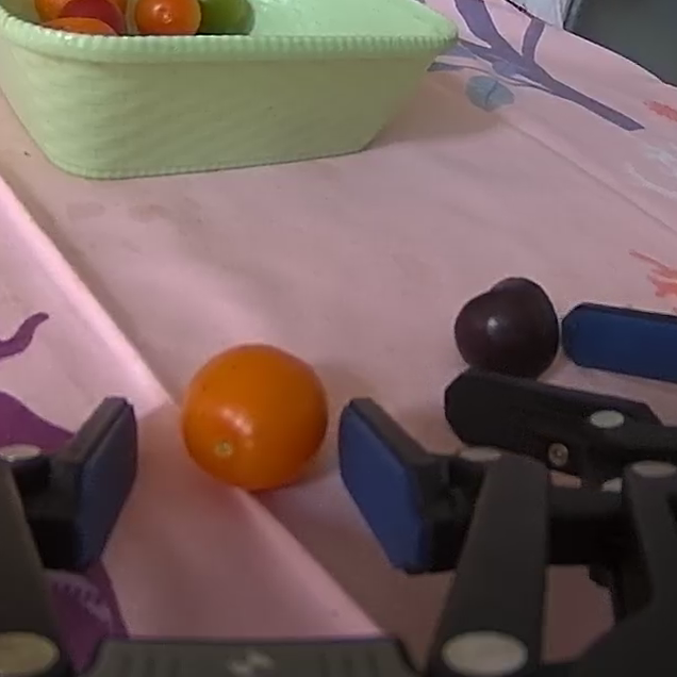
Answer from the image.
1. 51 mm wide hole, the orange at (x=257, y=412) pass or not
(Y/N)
Y
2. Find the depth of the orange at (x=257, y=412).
146 mm
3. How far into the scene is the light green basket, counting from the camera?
249 mm
